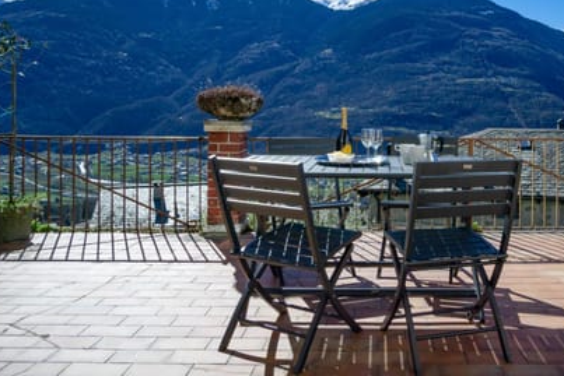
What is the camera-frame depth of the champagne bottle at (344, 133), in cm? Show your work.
Edges: (344, 106), (344, 153)
Real size across the line of sight ≈ 27.4 cm
Apparent size = 153 - 106 = 47 px
Focal length ≈ 550 px
Distance = focal length * real size / apparent size = 550 * 27.4 / 47 = 320.6 cm
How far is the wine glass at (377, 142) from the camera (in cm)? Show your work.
Edges: (378, 128), (376, 156)
Real size across the line of sight ≈ 15.3 cm
Apparent size = sqrt((378 - 376)^2 + (156 - 128)^2) = 28 px
Distance = focal length * real size / apparent size = 550 * 15.3 / 28 = 300.5 cm
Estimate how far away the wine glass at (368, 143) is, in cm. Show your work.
Edges: (369, 128), (367, 155)
Real size across the line of sight ≈ 15.0 cm
Apparent size = sqrt((369 - 367)^2 + (155 - 128)^2) = 27 px
Distance = focal length * real size / apparent size = 550 * 15.0 / 27 = 305.6 cm
